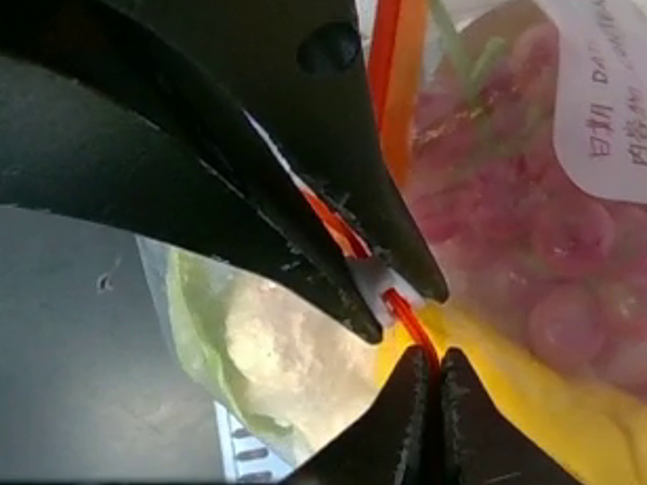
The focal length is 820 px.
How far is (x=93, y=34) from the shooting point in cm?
8.8

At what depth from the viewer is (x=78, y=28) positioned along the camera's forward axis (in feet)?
0.283

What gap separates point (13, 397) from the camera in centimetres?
48.2

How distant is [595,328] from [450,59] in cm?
7.4

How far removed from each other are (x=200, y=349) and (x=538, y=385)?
0.092 meters

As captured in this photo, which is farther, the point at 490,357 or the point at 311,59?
the point at 490,357

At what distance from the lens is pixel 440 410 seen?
10.9 cm

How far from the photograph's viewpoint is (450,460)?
0.280 ft

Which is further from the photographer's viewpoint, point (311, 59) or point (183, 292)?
point (183, 292)

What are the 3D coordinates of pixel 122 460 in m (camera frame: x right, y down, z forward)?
(-0.106, 0.115, 0.444)

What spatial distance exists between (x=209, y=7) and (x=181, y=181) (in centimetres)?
3.1

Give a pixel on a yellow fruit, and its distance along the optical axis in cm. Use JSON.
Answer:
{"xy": [566, 418], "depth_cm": 16.1}

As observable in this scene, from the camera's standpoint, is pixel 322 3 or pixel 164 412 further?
pixel 164 412

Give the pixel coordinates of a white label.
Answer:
(629, 97)

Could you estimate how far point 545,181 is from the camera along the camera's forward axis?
18.0 centimetres

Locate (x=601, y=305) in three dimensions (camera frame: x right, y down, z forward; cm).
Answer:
(6.1, 1.3, 17.4)

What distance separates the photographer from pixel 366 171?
0.113 m

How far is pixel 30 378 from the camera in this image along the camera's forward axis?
1.566 feet
